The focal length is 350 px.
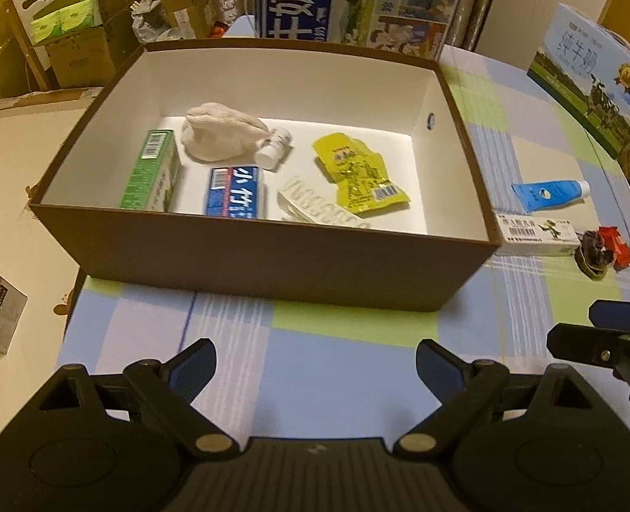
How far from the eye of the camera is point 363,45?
430 mm

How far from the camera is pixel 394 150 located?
0.411 metres

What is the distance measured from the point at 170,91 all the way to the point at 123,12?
2.854 feet

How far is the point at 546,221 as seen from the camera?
0.349 m

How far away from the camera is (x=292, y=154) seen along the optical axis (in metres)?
0.393

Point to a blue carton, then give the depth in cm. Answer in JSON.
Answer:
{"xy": [234, 192], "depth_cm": 31.8}

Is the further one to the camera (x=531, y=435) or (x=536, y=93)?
(x=536, y=93)

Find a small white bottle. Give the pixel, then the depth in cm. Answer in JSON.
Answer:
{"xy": [274, 148], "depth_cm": 36.3}

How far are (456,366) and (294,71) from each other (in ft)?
1.181

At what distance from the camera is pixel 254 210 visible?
0.309 metres

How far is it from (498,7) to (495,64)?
0.808 m

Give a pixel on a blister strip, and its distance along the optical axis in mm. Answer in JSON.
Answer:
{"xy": [321, 204], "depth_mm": 305}

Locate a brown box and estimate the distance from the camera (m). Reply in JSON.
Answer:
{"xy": [260, 271], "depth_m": 0.255}

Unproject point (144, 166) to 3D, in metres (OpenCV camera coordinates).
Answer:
(-0.163, -0.086, 0.296)

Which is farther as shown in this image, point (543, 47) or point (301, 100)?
point (543, 47)

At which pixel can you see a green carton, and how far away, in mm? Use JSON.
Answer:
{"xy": [150, 173], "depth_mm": 292}

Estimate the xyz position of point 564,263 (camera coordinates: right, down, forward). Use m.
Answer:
(0.308, 0.009, 0.350)

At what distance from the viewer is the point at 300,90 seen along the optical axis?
1.249 ft

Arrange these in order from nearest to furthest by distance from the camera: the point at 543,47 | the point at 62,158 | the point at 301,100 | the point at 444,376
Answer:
the point at 444,376
the point at 62,158
the point at 301,100
the point at 543,47

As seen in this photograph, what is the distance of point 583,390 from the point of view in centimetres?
6.6

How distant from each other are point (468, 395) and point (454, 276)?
183 mm

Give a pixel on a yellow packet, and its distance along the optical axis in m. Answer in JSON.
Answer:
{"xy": [358, 173], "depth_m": 0.361}

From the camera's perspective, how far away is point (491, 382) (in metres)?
0.082
